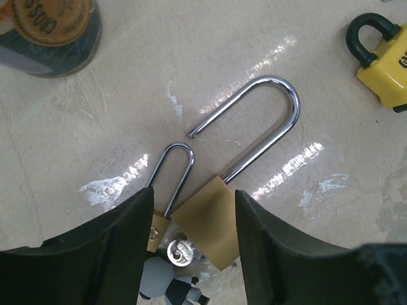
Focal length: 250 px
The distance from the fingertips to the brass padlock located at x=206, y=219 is 32 mm.
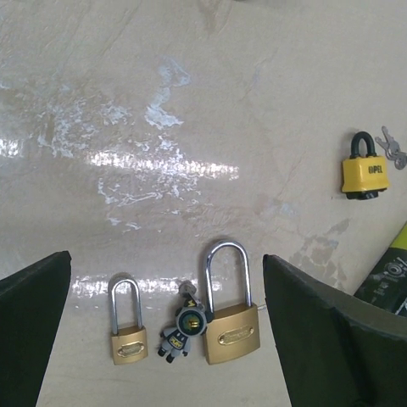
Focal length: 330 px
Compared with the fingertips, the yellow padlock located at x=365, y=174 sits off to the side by 193 mm to the right.
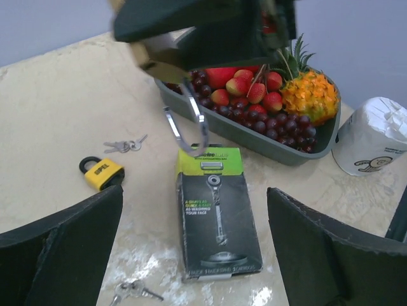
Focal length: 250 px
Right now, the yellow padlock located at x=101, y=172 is 251 mm from the gripper tips.
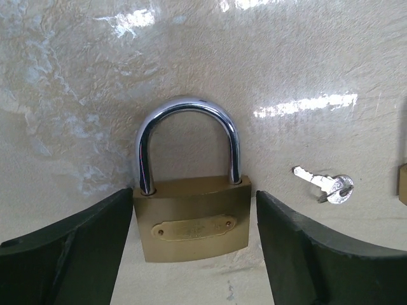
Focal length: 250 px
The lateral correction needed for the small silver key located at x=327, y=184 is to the right.
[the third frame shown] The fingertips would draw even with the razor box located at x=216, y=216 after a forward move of 77 mm.
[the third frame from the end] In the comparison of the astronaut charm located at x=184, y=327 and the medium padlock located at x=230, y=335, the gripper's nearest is the astronaut charm.
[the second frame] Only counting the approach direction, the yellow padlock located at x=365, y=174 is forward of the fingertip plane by 163 mm.
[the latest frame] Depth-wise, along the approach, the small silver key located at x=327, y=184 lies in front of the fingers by 9 mm.
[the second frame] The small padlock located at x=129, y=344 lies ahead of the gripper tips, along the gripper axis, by 18 mm.
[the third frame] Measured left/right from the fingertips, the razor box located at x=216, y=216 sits 21 mm to the right.
